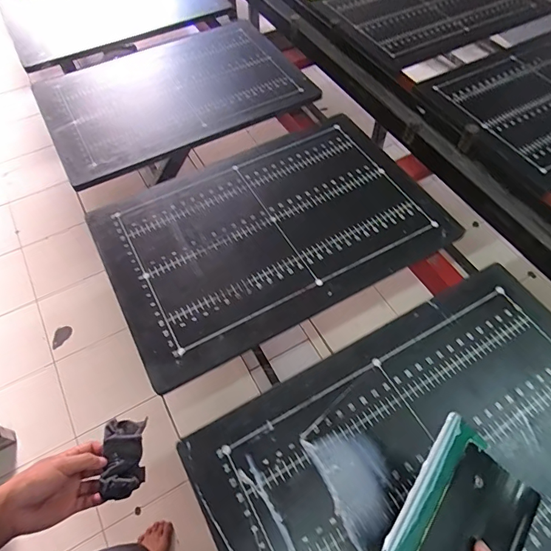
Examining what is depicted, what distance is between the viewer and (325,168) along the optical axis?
0.844 m

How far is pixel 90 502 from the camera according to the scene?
1.789 ft

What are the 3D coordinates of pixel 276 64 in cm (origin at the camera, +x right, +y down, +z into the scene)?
(0.1, -54.6, 106.2)

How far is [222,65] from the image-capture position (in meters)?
1.076

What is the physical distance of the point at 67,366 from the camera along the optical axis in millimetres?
1695

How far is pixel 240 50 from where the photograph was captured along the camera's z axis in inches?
43.35

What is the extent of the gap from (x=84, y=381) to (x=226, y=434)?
138.0cm

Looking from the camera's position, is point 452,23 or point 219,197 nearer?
point 219,197

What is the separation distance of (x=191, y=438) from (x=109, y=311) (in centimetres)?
135.6

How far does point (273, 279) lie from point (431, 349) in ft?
0.908

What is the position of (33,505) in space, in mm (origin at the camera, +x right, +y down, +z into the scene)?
(-287, 273, 484)

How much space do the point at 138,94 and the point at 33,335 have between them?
53.66 inches

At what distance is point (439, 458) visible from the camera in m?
0.427

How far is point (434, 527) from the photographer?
1.334 feet

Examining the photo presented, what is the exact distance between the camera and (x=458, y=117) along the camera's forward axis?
2.975ft

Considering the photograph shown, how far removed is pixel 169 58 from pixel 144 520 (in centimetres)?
141.1

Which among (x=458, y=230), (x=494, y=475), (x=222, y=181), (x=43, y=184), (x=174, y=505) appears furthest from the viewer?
(x=43, y=184)

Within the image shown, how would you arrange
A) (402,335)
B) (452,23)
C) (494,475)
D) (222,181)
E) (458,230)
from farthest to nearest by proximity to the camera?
(452,23) → (222,181) → (458,230) → (402,335) → (494,475)

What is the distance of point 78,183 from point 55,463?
57.9 centimetres

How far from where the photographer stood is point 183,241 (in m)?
0.756

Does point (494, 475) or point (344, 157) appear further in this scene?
point (344, 157)

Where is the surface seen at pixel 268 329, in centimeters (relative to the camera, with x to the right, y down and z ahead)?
(-1.2, 8.5, 64.5)
